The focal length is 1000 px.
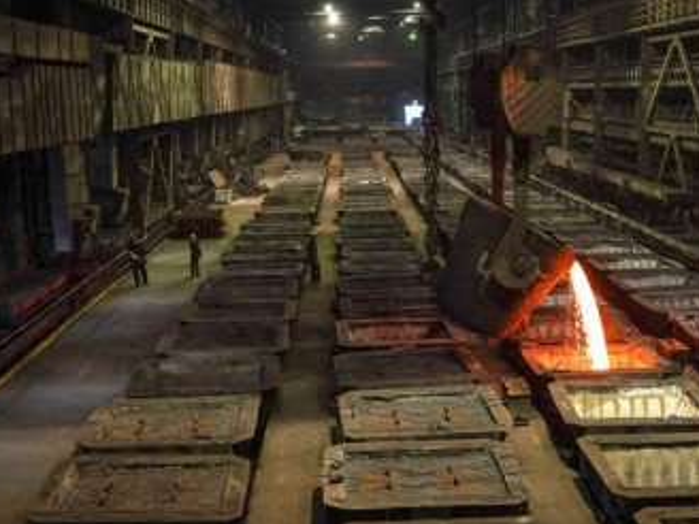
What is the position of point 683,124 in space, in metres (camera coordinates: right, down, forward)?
(11.29, -4.68, 32.92)

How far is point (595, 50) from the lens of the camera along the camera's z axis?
4740cm

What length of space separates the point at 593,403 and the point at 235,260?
35.5 ft

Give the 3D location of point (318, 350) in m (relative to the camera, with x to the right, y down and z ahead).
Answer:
(-0.49, 1.50, 16.97)

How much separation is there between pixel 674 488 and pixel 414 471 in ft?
8.13

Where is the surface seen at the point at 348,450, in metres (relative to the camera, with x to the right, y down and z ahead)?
(0.00, 1.87, 9.89)

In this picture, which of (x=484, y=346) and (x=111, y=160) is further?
(x=111, y=160)

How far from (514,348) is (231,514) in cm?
759

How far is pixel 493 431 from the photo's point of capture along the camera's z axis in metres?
10.5

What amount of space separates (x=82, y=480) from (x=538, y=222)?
64.1 feet

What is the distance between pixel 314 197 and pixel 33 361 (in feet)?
59.6

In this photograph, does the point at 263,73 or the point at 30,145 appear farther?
the point at 263,73

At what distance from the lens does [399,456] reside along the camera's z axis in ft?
32.3

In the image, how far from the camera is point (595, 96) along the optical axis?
44.5 m

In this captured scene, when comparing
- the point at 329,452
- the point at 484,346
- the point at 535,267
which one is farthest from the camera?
the point at 484,346

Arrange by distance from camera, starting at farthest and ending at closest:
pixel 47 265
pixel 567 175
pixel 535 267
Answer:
pixel 567 175, pixel 47 265, pixel 535 267

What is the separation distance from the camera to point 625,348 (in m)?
14.7

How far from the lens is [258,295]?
17850mm

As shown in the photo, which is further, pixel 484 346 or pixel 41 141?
pixel 41 141

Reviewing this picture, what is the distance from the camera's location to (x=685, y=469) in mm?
9956

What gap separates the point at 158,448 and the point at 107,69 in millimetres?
16131

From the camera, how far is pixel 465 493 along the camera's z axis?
8.73 metres

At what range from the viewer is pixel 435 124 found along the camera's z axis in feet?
55.3
